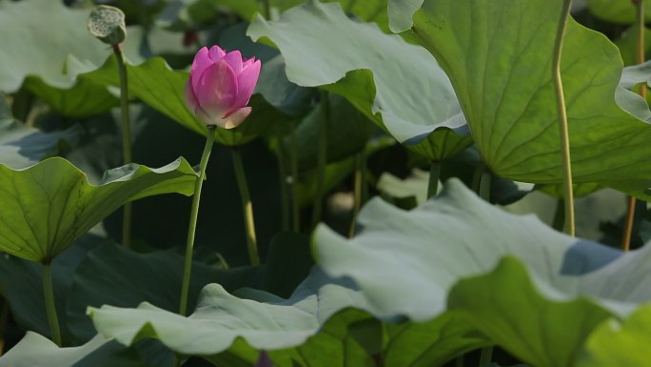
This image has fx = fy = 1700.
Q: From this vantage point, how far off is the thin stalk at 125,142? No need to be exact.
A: 3.1 m
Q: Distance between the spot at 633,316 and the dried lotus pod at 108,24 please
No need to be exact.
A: 1.3 m
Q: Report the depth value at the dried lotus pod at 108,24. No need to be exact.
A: 2.9 m
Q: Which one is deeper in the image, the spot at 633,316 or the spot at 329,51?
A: the spot at 329,51
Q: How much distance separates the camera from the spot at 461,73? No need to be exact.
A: 2.7 m
